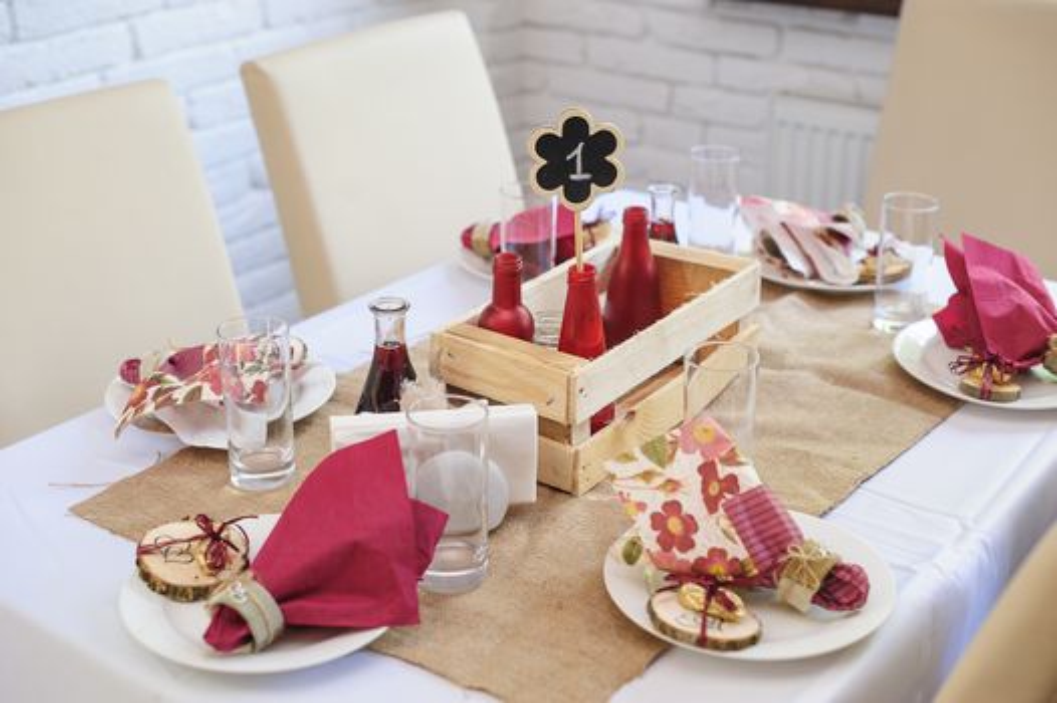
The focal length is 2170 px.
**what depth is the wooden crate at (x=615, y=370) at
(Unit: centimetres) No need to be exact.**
182 centimetres

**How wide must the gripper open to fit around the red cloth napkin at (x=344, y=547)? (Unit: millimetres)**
131 millimetres

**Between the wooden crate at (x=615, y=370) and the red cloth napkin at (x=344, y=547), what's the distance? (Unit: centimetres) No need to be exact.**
33 centimetres

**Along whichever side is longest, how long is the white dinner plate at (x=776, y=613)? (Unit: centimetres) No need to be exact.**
21 centimetres

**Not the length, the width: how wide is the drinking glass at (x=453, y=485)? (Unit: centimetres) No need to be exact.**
6 centimetres

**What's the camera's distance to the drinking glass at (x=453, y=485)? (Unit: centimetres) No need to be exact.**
165 centimetres

